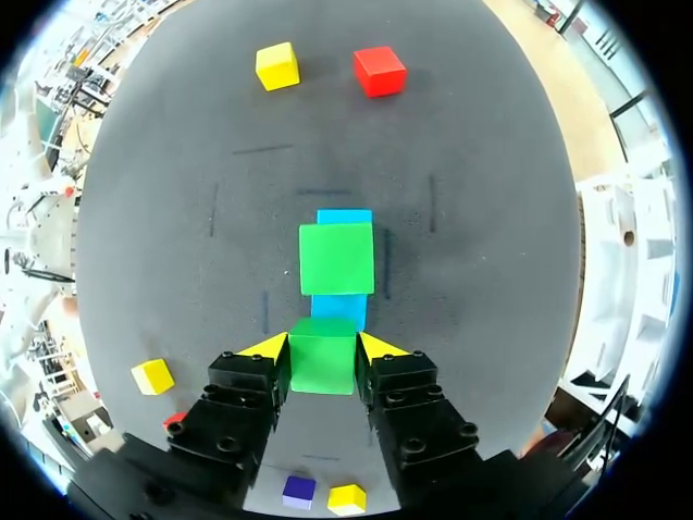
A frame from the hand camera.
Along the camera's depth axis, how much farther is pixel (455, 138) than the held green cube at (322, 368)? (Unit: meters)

0.055

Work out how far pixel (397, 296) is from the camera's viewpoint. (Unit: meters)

0.151

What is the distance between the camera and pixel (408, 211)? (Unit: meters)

0.150

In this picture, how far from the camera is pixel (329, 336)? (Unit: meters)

0.093

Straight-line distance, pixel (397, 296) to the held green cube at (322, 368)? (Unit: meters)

0.077

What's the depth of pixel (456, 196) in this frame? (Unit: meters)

0.148

